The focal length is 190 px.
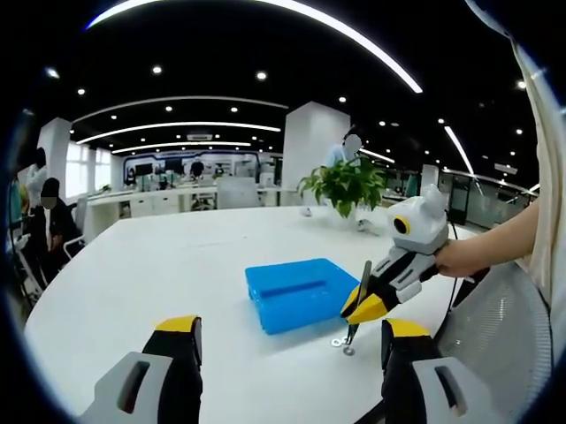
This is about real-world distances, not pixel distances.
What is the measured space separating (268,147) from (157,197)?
12.052 feet

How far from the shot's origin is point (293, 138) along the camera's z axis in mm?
3401

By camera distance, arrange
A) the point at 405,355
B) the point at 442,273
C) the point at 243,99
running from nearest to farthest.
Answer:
the point at 405,355 → the point at 442,273 → the point at 243,99

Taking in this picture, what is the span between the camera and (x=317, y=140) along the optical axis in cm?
302.1

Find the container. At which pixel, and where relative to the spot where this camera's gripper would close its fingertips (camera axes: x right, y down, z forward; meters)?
(295, 291), offset (0.001, 0.059, 0.224)

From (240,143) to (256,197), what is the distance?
11.905ft

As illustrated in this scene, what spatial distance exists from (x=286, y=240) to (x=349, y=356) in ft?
1.515

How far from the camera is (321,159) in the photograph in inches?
123.03

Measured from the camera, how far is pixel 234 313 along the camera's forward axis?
0.890 ft

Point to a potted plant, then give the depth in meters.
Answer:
(347, 187), 0.688 meters

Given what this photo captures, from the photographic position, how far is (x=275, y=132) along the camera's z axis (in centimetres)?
485.2

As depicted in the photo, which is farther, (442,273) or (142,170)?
(142,170)

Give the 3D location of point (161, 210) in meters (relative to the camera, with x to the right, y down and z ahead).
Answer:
(-1.805, -0.267, 2.082)

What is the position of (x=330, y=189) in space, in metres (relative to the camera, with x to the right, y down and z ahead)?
(0.158, -0.174, 0.772)

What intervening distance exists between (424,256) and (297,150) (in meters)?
3.466

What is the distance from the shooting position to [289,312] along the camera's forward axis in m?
0.230

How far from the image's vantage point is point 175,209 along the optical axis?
2.187m

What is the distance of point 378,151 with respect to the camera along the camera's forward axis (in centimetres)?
441.0

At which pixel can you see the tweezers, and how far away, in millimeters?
[362,291], 209 millimeters

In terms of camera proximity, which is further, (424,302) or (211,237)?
(211,237)
